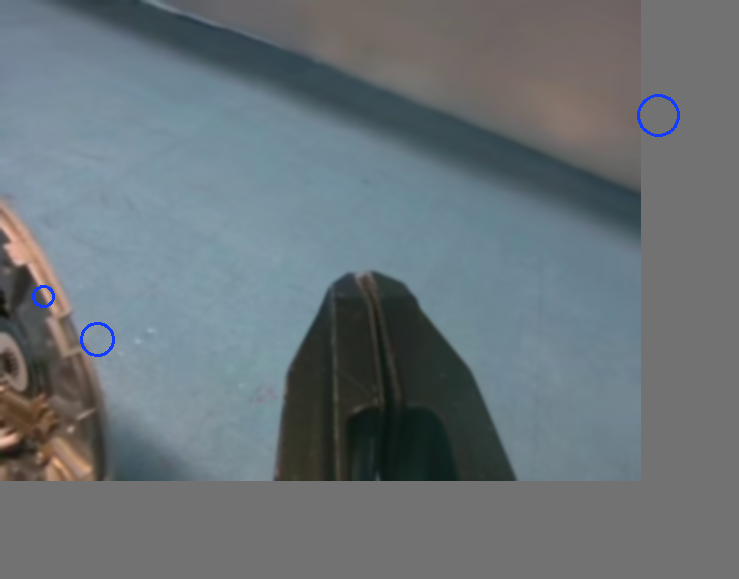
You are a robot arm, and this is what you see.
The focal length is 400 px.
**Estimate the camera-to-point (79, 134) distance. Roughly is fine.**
Roughly 33 centimeters.

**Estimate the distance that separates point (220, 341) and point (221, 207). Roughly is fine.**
Roughly 12 centimeters.

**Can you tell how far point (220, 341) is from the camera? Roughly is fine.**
Roughly 22 centimeters.

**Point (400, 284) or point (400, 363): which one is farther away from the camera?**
Point (400, 284).

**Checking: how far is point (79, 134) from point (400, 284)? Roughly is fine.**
Roughly 34 centimeters.

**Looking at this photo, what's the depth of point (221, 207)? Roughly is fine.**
Roughly 30 centimeters.

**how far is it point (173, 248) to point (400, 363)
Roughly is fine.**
Roughly 22 centimeters.

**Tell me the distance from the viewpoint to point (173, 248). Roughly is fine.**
Roughly 26 centimeters.

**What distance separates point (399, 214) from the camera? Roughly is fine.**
Roughly 35 centimeters.

